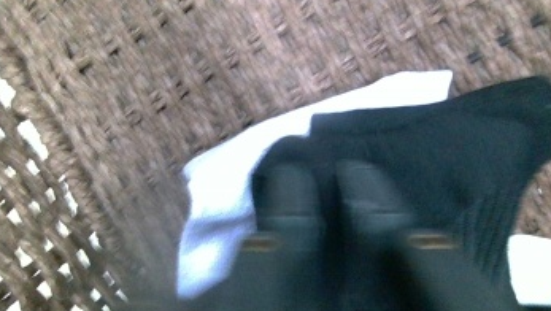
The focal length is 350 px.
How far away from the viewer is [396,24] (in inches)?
4.98

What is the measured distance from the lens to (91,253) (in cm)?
13.3

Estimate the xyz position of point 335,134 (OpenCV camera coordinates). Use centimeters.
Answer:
(2.0, -0.7, 11.1)

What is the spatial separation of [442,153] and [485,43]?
2.01 inches

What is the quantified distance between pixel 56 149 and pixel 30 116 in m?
0.015

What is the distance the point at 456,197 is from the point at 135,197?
121 millimetres

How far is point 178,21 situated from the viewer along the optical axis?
0.130 m

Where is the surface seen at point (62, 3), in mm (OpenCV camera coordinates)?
(-78, -55, 131)

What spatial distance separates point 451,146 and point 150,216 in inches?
4.63

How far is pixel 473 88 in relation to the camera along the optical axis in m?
0.120

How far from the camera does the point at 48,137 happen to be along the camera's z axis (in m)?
0.138

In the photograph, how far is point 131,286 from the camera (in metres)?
0.144

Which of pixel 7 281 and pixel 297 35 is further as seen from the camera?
pixel 297 35

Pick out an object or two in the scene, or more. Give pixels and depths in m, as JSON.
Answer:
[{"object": "white cloth", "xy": [218, 208], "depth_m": 0.103}]

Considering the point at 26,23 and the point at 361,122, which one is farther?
the point at 26,23

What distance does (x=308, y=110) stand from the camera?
12.4cm

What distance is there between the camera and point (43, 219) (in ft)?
0.394
